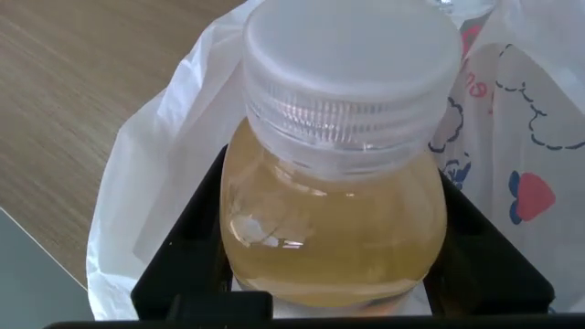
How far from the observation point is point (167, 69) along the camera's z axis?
10.00 inches
